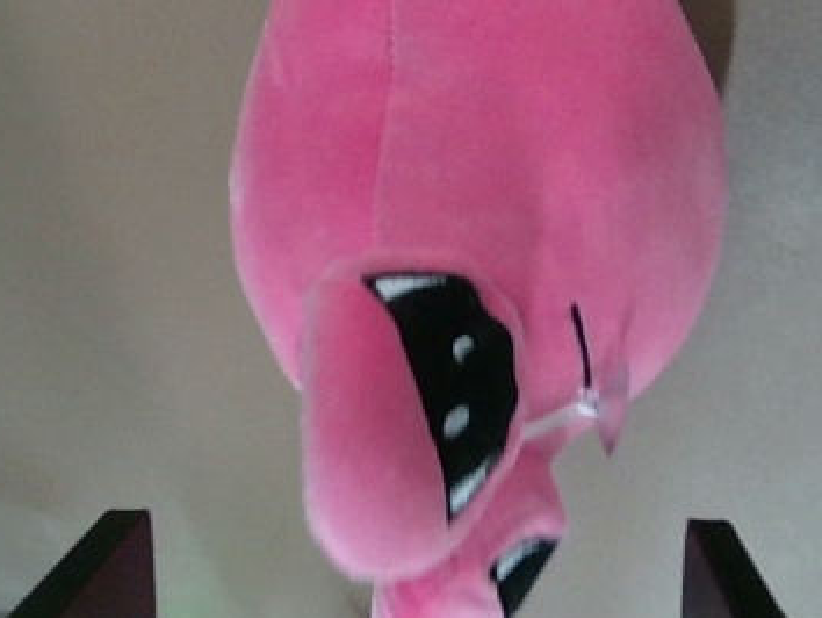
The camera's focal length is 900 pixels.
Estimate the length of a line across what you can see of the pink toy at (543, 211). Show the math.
Real size ~ 13.4 cm
Opposite edges: (248, 293), (722, 162)
Size in pixels = sqrt((722 - 248)**2 + (293 - 162)**2) = 492 px
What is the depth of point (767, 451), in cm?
38.9
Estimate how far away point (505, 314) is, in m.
0.19
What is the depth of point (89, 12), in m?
0.36
